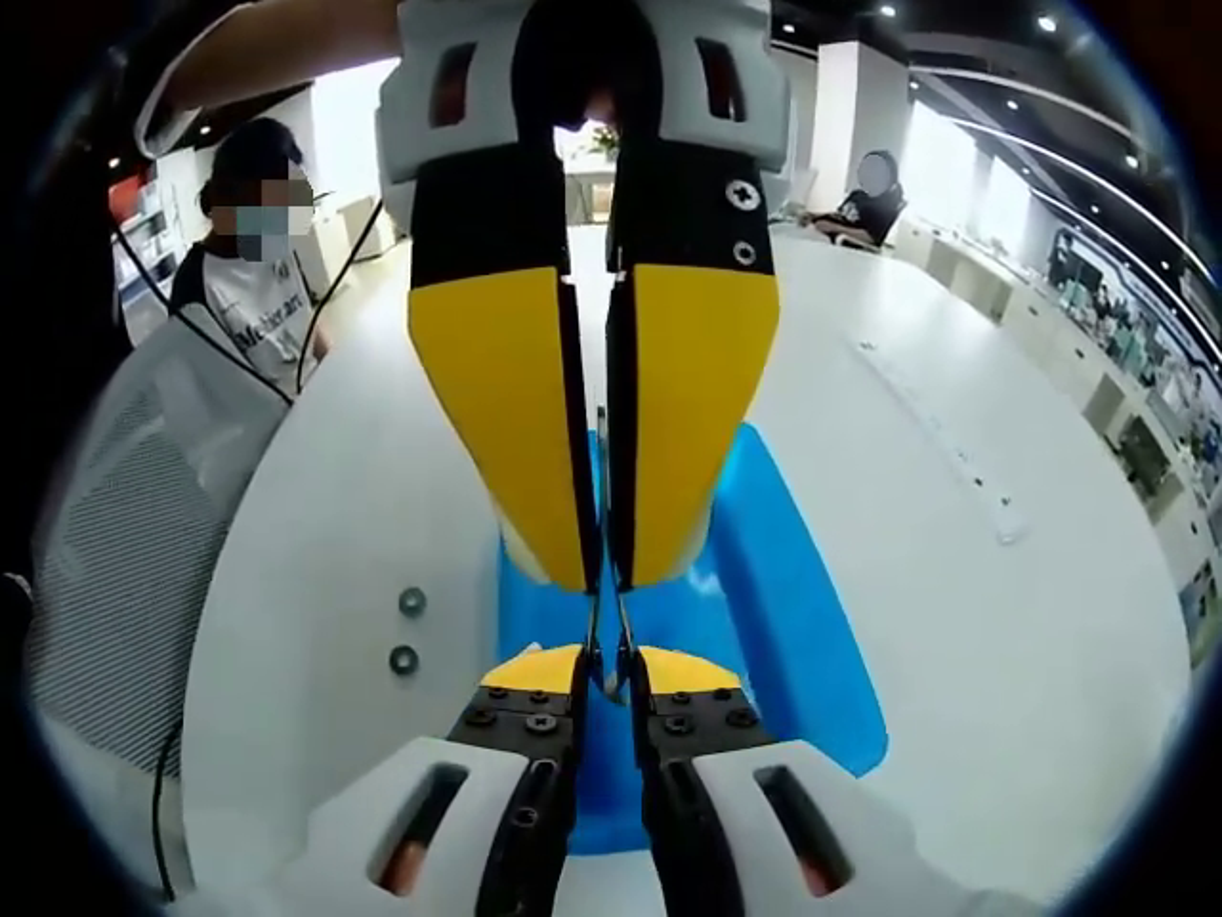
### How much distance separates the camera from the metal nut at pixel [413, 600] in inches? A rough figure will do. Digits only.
7

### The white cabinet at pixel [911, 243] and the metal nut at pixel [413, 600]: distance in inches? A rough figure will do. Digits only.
137

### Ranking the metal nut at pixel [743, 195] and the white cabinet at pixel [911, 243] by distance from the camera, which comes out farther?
white cabinet

